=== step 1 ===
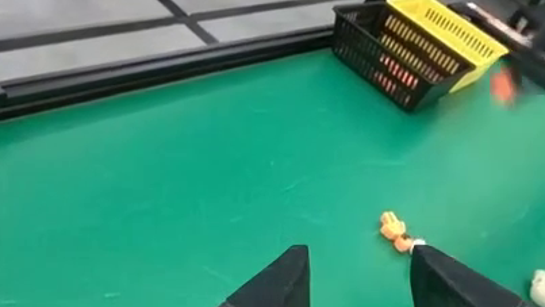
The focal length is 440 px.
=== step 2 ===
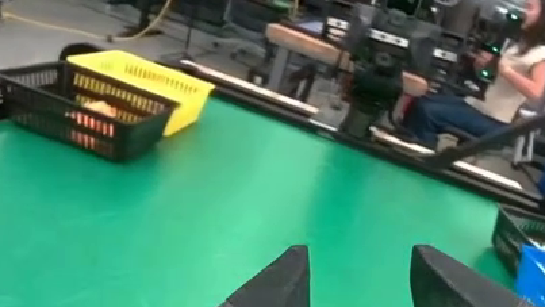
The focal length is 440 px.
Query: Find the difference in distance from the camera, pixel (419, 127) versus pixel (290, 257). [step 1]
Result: 37.3 centimetres
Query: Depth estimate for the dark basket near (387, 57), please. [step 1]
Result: 47.8 centimetres
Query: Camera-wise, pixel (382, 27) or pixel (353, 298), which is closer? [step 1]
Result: pixel (353, 298)
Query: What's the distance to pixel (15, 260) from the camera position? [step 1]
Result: 25.7 centimetres
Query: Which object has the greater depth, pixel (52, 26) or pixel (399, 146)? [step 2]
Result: pixel (52, 26)
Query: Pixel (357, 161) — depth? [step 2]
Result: 68.6 centimetres
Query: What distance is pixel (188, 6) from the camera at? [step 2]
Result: 391.1 centimetres
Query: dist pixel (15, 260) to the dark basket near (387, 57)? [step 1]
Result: 38.6 centimetres
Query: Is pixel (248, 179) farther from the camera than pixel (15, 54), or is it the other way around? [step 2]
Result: pixel (15, 54)
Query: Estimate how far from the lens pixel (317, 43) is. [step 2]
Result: 188.9 centimetres
